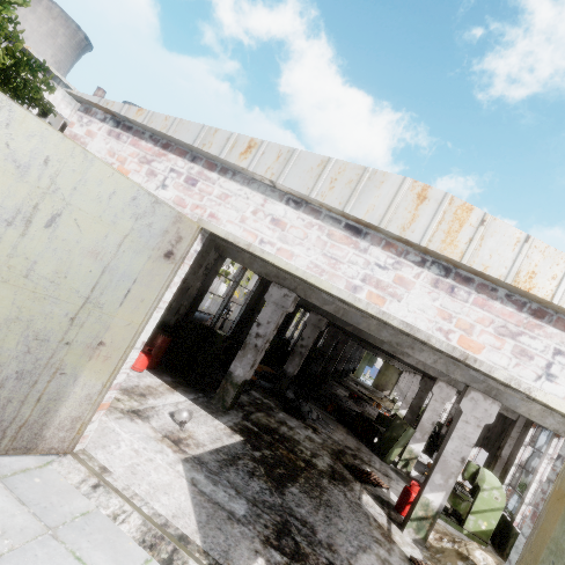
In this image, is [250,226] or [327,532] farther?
[327,532]

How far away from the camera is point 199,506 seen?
5.90 m

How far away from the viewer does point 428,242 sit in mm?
4573

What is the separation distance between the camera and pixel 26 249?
427 centimetres

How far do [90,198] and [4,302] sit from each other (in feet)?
4.93

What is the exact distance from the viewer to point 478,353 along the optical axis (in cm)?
437

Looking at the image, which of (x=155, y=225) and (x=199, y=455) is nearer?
(x=155, y=225)

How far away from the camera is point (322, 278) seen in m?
5.10

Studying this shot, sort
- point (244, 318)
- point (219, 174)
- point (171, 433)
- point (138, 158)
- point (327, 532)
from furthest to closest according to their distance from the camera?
point (244, 318) → point (171, 433) → point (327, 532) → point (138, 158) → point (219, 174)

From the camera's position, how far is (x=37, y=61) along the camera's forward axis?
868cm

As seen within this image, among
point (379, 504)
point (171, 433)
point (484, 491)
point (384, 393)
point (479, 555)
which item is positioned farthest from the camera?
point (384, 393)

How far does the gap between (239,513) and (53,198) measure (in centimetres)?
552

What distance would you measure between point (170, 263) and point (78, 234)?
1.32 meters

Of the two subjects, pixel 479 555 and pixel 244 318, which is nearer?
pixel 479 555

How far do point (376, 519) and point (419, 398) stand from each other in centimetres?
1253

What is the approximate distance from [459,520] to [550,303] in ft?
35.5

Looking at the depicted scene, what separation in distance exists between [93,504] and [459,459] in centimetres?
796

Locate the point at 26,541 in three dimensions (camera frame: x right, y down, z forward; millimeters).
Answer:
(-2708, 2744, 4035)

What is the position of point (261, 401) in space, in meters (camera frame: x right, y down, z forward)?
(-0.76, 4.39, 13.71)

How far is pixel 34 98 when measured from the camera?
9.02 metres

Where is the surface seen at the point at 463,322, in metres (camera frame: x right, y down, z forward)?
(2.26, 0.49, 4.49)

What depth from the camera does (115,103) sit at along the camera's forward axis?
6.48m

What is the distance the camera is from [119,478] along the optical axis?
18.3 feet
